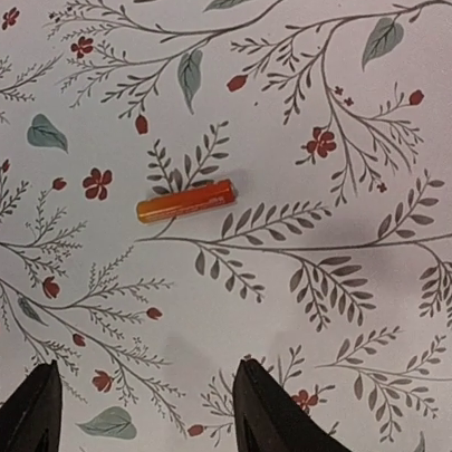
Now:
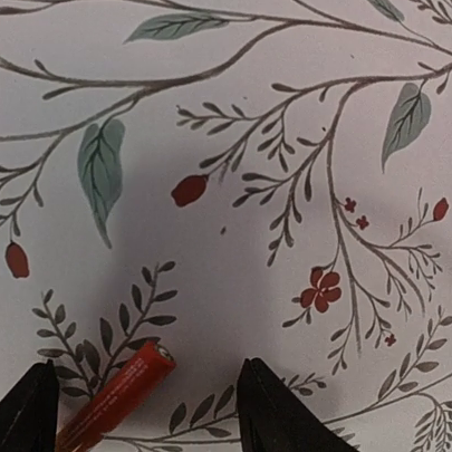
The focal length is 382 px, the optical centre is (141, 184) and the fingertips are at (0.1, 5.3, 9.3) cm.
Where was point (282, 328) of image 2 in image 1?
[295, 165]
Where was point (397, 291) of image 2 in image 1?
[383, 151]
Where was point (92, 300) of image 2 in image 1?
[181, 144]
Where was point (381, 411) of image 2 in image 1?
[382, 249]
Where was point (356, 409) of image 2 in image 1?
[358, 240]
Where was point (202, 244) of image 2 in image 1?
[244, 112]
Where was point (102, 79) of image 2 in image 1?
[191, 31]
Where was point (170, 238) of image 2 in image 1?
[225, 108]
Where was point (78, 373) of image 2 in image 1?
[169, 190]
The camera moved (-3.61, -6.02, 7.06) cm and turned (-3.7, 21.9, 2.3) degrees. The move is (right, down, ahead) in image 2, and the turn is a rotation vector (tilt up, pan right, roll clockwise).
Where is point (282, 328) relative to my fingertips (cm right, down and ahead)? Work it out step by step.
Match in image 1: (295, 165)
Lens distortion: too large to triangulate
Depth by eye ≈ 9.6 cm
Right of the camera ≈ 3.9 cm
Down from the camera ≈ 4.0 cm
From the fingertips = (right, down, depth) - fingertips = (3.9, 4.0, 9.6) - (0.1, 5.3, 9.3) = (3.8, -1.3, 0.3) cm
Would the fingertips close on that exact spot? maybe
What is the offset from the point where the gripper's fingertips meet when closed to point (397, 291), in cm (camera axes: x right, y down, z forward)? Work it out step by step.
Match in image 1: (383, 151)
Lens distortion: significant, but it mostly cancels in the depth
Without the rotation = (383, 151) rotated by (3.7, -21.9, -2.3) degrees = (211, 126)
Disparity in x = 211 - 397 = -186 px
Pixels from centre = 211 - 141 = 70 px
Depth = (focal length × move right - pixels from centre × move ahead) / disparity = (382 × (-3.61) - 70 × 7.06) / (-186) = (-1379.02 - 494.2) / (-186) = -1873.22 / (-186) = 10.1 cm
Right of the camera ≈ 8.3 cm
Down from the camera ≈ 3.5 cm
From the fingertips = (right, down, depth) - fingertips = (8.3, 3.5, 10.1) - (0.1, 5.3, 9.3) = (8.2, -1.8, 0.8) cm
Would the fingertips close on that exact spot? no
